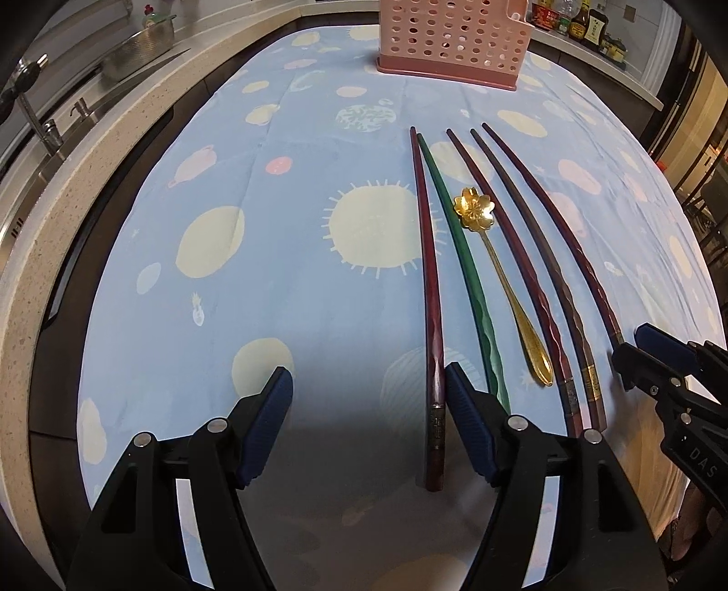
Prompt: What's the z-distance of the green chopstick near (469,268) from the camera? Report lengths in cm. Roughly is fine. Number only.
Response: 14

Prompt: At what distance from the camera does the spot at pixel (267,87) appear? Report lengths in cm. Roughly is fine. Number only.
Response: 24

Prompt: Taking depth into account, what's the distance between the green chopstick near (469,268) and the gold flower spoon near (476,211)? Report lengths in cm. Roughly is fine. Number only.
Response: 4

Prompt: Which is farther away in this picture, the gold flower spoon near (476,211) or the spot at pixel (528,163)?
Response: spot at pixel (528,163)

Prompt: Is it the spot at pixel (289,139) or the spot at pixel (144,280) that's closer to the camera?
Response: spot at pixel (144,280)

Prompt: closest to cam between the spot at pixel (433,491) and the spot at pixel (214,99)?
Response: spot at pixel (433,491)

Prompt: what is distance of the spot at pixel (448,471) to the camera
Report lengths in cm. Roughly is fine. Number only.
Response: 10

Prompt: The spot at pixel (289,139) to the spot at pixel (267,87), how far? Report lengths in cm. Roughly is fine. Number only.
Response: 14

